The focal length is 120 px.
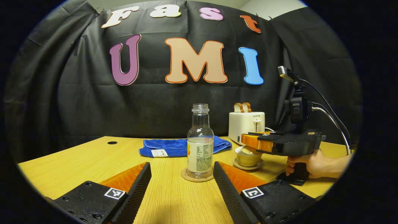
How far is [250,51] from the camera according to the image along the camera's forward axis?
680 millimetres

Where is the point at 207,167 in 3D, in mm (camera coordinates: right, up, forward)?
(23, -140, 246)

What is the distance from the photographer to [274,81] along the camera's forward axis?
0.715 m

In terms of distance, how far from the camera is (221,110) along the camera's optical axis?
0.677 meters

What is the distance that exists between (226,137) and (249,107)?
240mm

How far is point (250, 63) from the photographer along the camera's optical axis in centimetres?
67.8

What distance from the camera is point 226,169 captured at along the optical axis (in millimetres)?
121

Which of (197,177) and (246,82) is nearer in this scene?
(197,177)

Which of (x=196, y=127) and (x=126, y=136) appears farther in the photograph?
(x=126, y=136)

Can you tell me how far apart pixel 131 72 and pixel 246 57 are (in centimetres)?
69.3

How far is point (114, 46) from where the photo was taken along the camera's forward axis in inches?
20.23

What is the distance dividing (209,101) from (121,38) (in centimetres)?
72.7

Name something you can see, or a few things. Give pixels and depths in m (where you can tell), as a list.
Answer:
- table (90, 157): 0.280 m
- teacup (249, 156): 0.283 m
- coaster (197, 176): 0.246 m
- water bottle (200, 143)

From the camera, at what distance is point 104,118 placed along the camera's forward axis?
56.3 cm

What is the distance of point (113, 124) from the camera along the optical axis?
593 millimetres

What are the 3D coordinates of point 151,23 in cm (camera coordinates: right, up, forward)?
(-28.8, 68.0, 56.0)

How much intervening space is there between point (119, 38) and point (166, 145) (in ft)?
2.616

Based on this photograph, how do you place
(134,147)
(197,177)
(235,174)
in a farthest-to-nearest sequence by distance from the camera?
(134,147)
(197,177)
(235,174)
